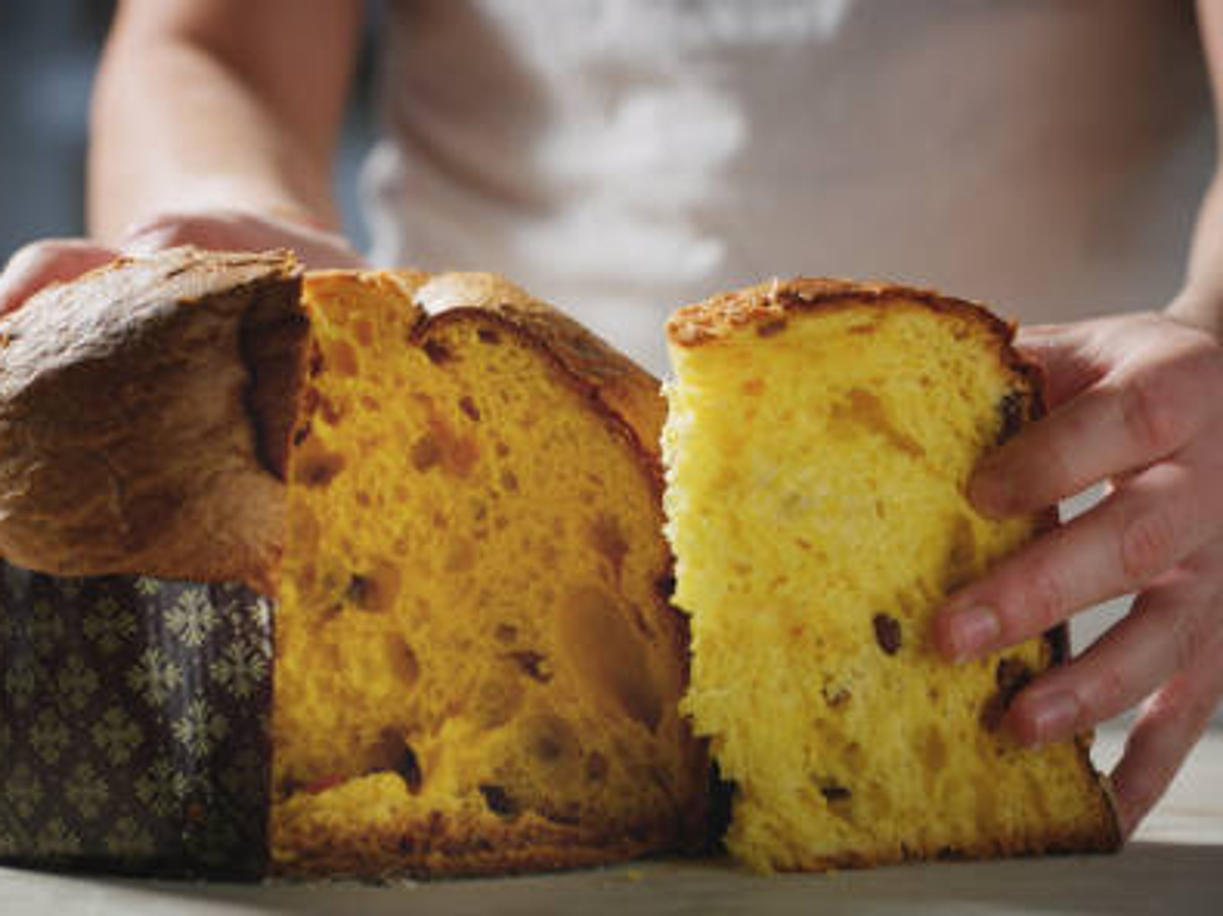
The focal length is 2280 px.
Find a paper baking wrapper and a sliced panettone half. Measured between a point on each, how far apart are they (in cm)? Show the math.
Paper baking wrapper: pixel (91, 719), depth ≈ 57.3 cm
Sliced panettone half: pixel (859, 577), depth ≈ 61.2 cm
Offset across the image ≈ 20.2 cm
Depth offset = 61.2 - 57.3 = 3.9 cm
Straight-line distance = √(offset across the image² + depth offset²) = √(20.2² + 3.9²) = 20.6 cm
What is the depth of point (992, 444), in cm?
63.4
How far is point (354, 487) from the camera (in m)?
0.611
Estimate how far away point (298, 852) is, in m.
0.586
